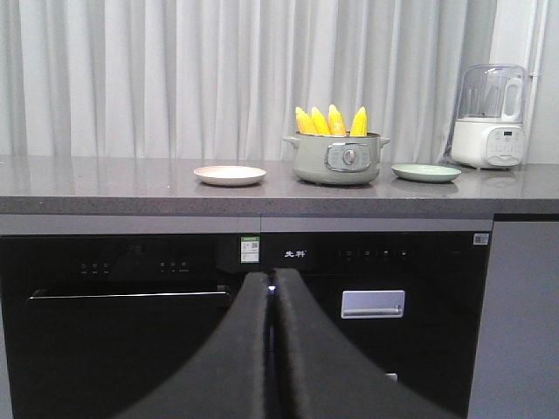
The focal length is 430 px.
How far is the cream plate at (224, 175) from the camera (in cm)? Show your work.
Actual size ≈ 17.3 cm
Endpoints: (196, 175), (264, 175)
Size in pixels = 264 - 196 = 68 px
Distance from the camera = focal length · actual size / size in pixels = 430 · 17.3 / 68 = 109.4 cm
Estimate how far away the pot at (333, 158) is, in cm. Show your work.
Actual size ≈ 22.5 cm
Endpoints: (294, 158), (379, 159)
Size in pixels = √((379 - 294)² + (159 - 158)²) = 85 px
Distance from the camera = focal length · actual size / size in pixels = 430 · 22.5 / 85 = 113.8 cm
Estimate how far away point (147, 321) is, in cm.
102.7
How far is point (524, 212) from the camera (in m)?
1.085
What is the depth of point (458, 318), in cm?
114.2
